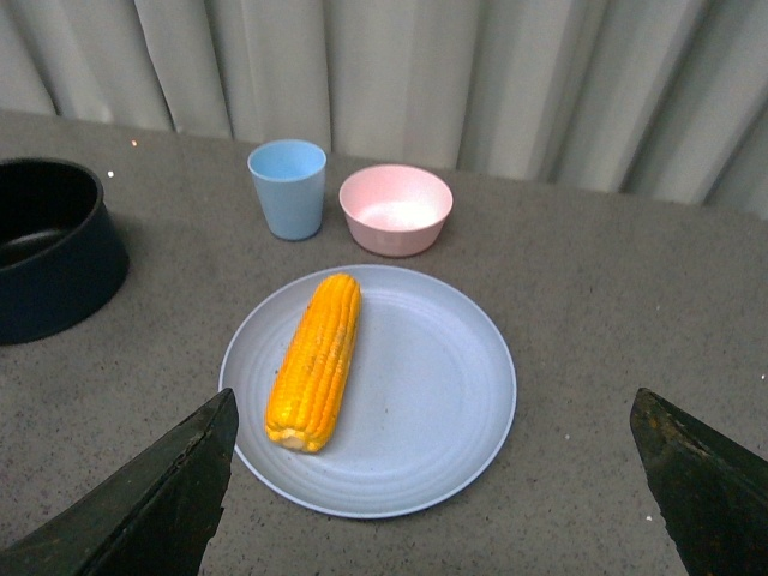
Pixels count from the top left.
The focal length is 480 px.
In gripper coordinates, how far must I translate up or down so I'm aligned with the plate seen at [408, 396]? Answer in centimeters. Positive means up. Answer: -19.2
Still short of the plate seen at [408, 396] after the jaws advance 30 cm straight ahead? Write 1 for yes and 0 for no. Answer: 0
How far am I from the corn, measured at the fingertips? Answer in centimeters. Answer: 25.4
